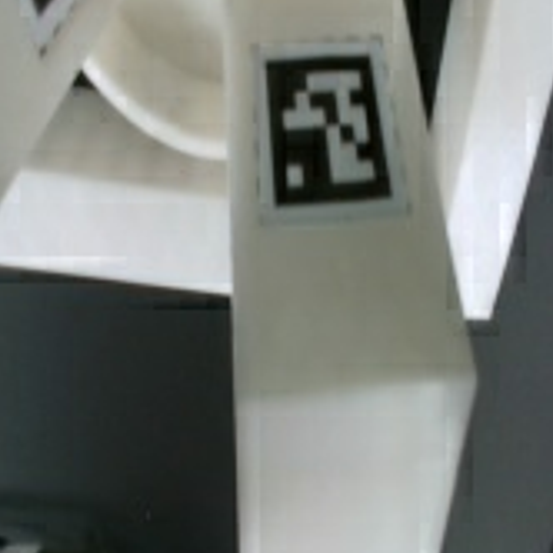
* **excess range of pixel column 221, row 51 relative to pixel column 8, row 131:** 7.3cm
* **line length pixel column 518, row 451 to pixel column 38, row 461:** 21.0cm
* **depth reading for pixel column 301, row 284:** 7.9cm
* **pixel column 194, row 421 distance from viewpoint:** 22.4cm
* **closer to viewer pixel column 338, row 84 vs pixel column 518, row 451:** pixel column 338, row 84
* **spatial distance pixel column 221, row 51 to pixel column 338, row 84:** 7.1cm
